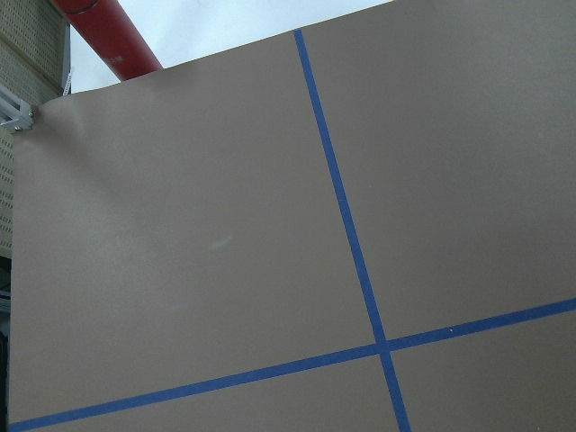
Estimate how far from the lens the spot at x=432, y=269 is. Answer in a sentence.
The z-distance from the camera to the spot at x=432, y=269 is 41.1 cm.
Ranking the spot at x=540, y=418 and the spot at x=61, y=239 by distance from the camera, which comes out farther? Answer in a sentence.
When the spot at x=540, y=418 and the spot at x=61, y=239 are compared by camera distance, the farther is the spot at x=61, y=239.
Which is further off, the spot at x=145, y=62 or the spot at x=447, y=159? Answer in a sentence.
Given the spot at x=145, y=62 and the spot at x=447, y=159, the farther one from the lens is the spot at x=145, y=62.
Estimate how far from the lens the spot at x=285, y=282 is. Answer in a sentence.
The distance between the lens and the spot at x=285, y=282 is 43.3 cm.
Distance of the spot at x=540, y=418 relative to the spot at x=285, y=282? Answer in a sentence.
The distance of the spot at x=285, y=282 from the spot at x=540, y=418 is about 25.6 cm.
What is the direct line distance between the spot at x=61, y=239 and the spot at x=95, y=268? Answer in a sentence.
The Euclidean distance from the spot at x=61, y=239 to the spot at x=95, y=268 measures 6.2 cm.
